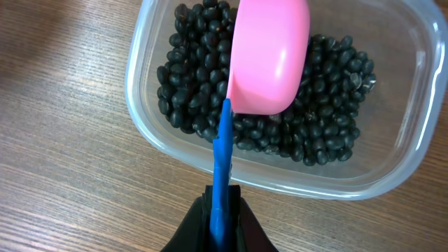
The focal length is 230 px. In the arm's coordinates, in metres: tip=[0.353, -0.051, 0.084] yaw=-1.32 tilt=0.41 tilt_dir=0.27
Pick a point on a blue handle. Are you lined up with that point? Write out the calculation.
Blue handle: at (222, 229)
Where the gripper would land: (221, 208)
Gap right in the picture ~ 0.001 m
Gap up in the picture ~ 0.003 m
Picture right, in the arm's axes = (cos(yaw), sin(yaw)) = (cos(-1.32), sin(-1.32)) = (0.248, -0.969)
Picture up, in the arm's axes = (-sin(yaw), cos(yaw)) = (0.969, 0.248)
Move = gap right * picture right + gap up * picture up = 0.001 * (0.248, -0.969) + 0.003 * (0.969, 0.248) = (0.003, 0.000) m
Goal = tip + move = (0.353, -0.051) + (0.003, 0.000) = (0.356, -0.051) m
Length of the move = sqrt(0.003**2 + 0.000**2) = 0.003 m
Lined up (within 0.02 m)? 0.003 < 0.02, so yes
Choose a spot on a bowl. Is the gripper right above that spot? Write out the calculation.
Bowl: at (397, 30)
Where the gripper would land: (221, 208)
Gap right in the picture ~ 0.143 m
Gap up in the picture ~ 0.113 m
Picture right, in the arm's axes = (cos(yaw), sin(yaw)) = (cos(-1.32), sin(-1.32)) = (0.248, -0.969)
Picture up, in the arm's axes = (-sin(yaw), cos(yaw)) = (0.969, 0.248)
Move = gap right * picture right + gap up * picture up = 0.143 * (0.248, -0.969) + 0.113 * (0.969, 0.248) = (0.145, -0.111) m
Goal = tip + move = (0.353, -0.051) + (0.145, -0.111) = (0.498, -0.162) m
Length of the move = sqrt(0.145**2 + (-0.111)**2) = 0.183 m
Lined up (within 0.02 m)? 0.183 >= 0.02, so no
